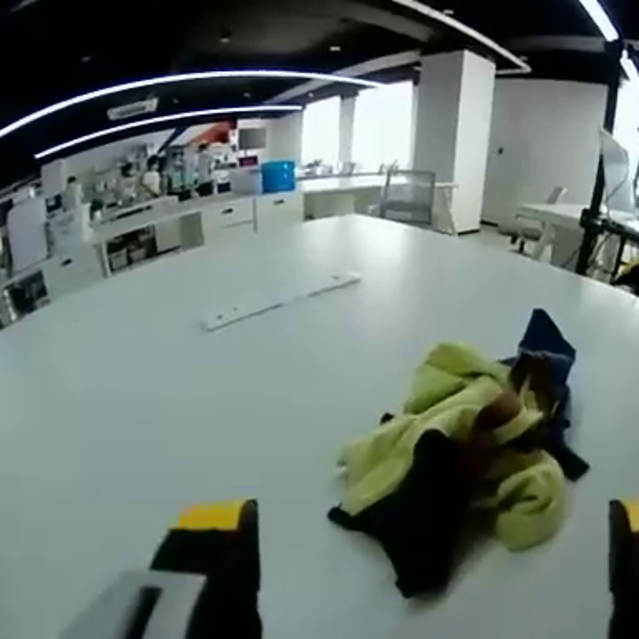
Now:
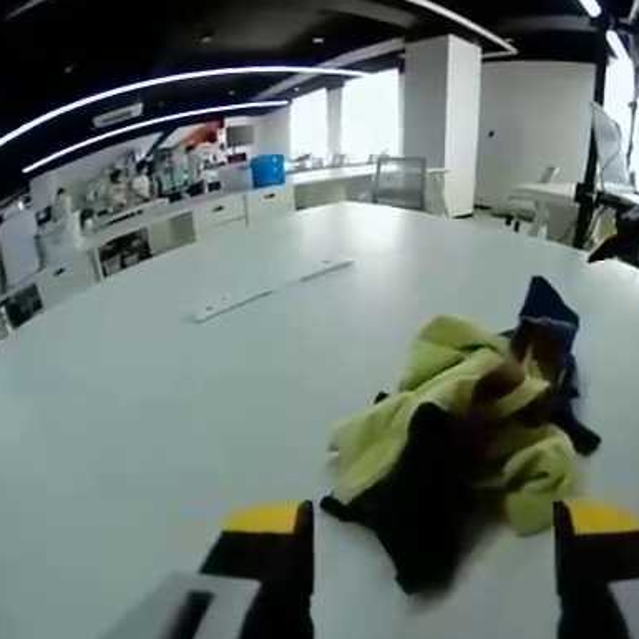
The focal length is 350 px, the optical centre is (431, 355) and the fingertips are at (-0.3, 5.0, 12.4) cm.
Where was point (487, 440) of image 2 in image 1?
[484, 464]
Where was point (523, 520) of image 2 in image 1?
[513, 537]
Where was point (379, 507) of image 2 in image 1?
[386, 519]
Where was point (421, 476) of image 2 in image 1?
[424, 493]
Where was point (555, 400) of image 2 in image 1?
[547, 430]
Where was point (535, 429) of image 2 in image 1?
[527, 454]
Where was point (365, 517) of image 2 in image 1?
[373, 528]
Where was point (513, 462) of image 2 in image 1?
[506, 484]
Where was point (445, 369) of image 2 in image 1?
[449, 395]
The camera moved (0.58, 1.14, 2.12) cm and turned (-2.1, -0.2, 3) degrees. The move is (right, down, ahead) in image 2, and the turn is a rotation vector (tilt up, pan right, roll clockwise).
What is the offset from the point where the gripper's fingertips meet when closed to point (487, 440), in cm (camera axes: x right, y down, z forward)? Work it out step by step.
Match in image 1: (484, 464)
Lens distortion: small
Without the rotation = (484, 464) rotated by (2.1, 0.2, -3) degrees = (490, 447)
Parallax in y = 447 - 440 = 7 px, too small to triangulate
Depth ≈ 20.4 cm
Right of the camera ≈ 3.3 cm
Down from the camera ≈ 5.1 cm
Offset = (right, down, depth) - fingertips = (3.3, 5.1, 20.4) - (-0.3, 5.0, 12.4) = (3.6, 0.1, 8.0) cm
Is that point where the fingertips would close? no
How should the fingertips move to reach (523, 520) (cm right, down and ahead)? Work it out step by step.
Match in image 1: (513, 537)
Lens distortion: too large to triangulate
Depth ≈ 19.8 cm
Right of the camera ≈ 5.8 cm
Down from the camera ≈ 10.4 cm
Offset = (right, down, depth) - fingertips = (5.8, 10.4, 19.8) - (-0.3, 5.0, 12.4) = (6.1, 5.4, 7.4) cm
Is that point where the fingertips would close? no
